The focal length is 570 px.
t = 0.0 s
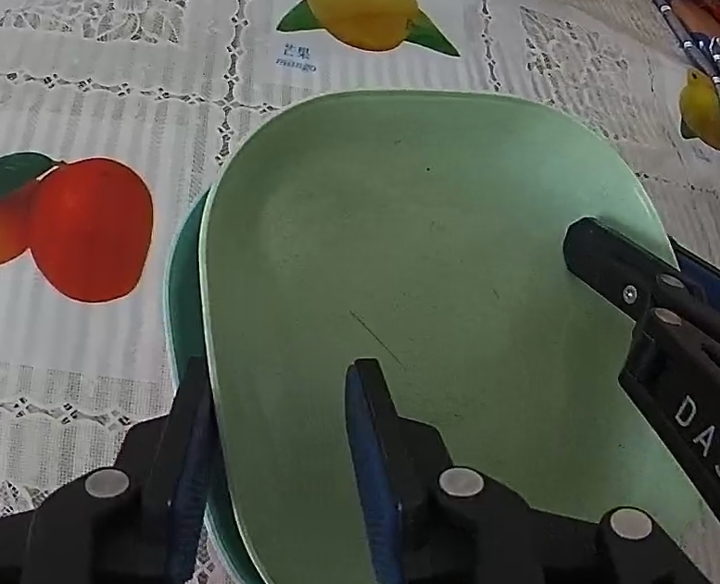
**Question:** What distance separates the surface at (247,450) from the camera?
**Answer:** 4.6 inches

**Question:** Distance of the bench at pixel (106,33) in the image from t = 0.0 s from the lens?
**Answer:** 7.8 inches

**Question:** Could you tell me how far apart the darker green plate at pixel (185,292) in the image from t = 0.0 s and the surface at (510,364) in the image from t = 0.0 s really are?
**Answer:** 3.7 inches

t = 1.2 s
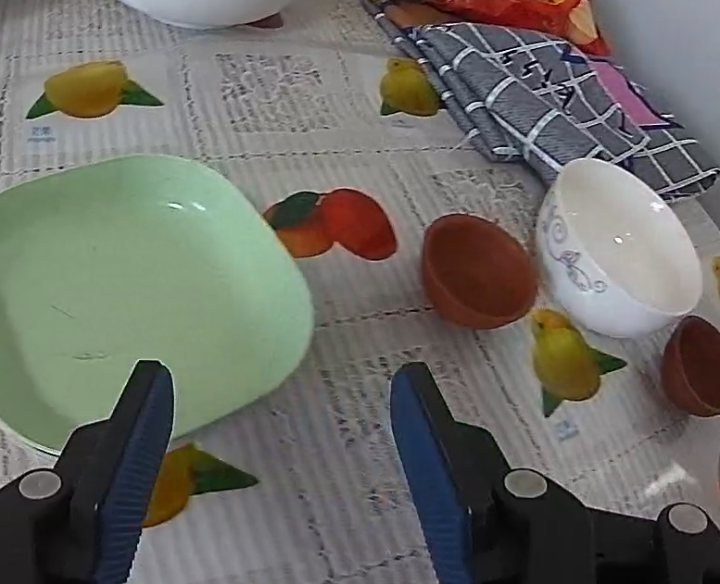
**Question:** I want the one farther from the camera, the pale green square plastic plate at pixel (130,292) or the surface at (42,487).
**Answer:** the pale green square plastic plate at pixel (130,292)

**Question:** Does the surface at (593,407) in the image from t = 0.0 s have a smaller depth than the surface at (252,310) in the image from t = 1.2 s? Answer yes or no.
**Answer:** yes

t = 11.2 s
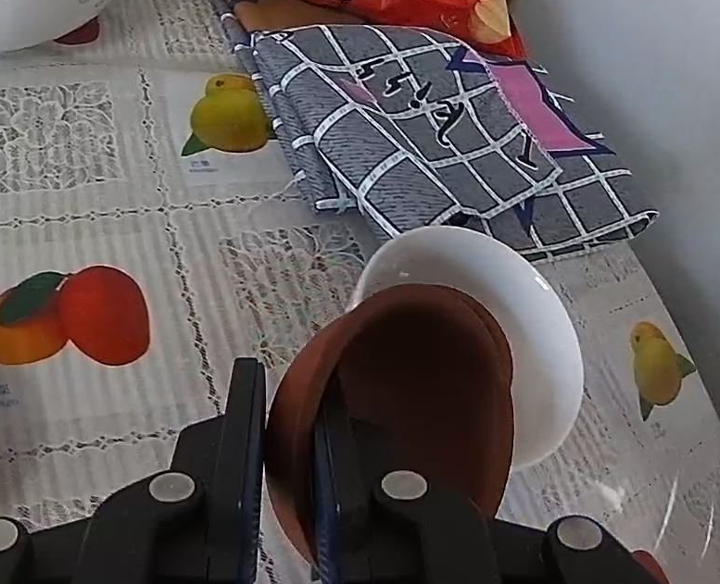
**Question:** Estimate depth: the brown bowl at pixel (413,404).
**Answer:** 5.5 inches

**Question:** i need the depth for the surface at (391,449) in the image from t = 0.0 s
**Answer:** 3.5 inches

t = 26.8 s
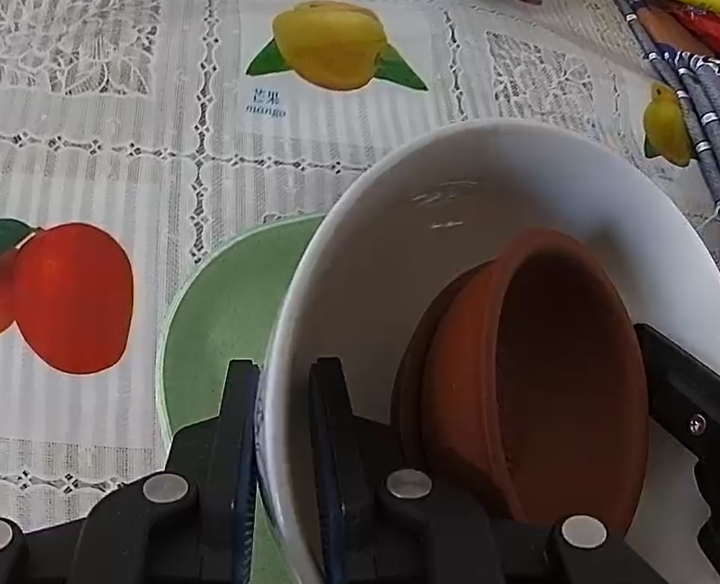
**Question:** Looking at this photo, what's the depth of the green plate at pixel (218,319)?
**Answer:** 5.8 inches

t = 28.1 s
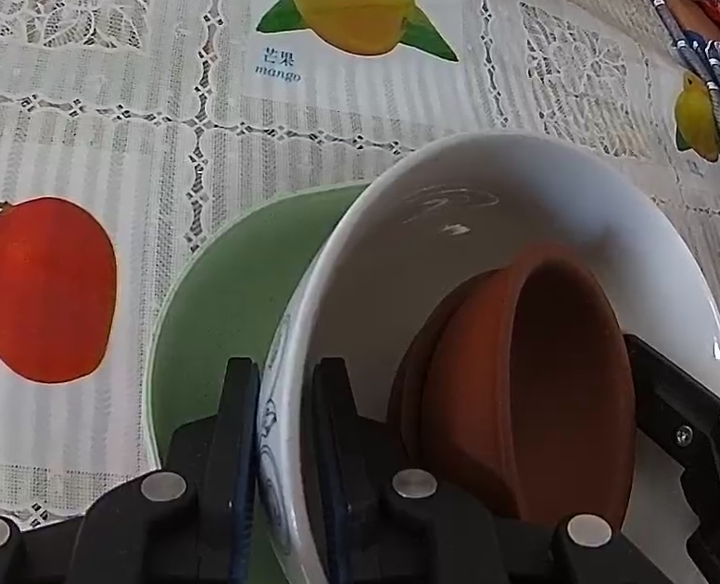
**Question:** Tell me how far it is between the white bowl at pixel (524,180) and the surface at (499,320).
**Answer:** 1.9 inches

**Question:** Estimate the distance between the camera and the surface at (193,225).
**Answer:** 6.3 inches

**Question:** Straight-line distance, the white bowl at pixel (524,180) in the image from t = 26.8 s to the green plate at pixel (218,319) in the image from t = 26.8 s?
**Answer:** 3.4 inches

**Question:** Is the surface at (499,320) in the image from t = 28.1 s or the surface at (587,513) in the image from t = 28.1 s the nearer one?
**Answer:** the surface at (499,320) in the image from t = 28.1 s

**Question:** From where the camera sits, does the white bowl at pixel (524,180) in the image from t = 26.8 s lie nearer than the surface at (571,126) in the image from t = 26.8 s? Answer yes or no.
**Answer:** yes

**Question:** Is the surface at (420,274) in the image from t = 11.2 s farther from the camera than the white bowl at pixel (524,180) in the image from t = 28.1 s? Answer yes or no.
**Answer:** yes

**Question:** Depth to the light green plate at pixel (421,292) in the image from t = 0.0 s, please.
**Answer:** 6.4 inches

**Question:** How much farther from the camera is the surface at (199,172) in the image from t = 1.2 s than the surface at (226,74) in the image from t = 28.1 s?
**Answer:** 3.4 inches

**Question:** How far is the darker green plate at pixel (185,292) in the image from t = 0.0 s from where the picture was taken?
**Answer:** 5.0 inches

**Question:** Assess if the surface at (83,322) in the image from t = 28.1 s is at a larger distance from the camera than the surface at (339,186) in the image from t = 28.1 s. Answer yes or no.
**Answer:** no

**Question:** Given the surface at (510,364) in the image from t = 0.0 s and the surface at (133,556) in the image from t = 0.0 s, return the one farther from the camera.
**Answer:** the surface at (510,364) in the image from t = 0.0 s

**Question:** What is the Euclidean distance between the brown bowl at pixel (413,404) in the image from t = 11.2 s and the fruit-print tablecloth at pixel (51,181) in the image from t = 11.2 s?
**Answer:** 9.4 inches

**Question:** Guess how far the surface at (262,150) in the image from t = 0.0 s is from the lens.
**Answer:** 5.6 inches

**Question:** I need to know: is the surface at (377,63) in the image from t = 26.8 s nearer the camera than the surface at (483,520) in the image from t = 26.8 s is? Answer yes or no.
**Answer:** no

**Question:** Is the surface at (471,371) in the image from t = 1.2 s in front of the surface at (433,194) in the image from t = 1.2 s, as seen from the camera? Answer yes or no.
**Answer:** yes

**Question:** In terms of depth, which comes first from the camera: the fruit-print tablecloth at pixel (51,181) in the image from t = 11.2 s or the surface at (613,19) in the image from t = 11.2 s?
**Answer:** the fruit-print tablecloth at pixel (51,181) in the image from t = 11.2 s

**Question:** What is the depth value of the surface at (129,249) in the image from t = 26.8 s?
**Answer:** 7.2 inches

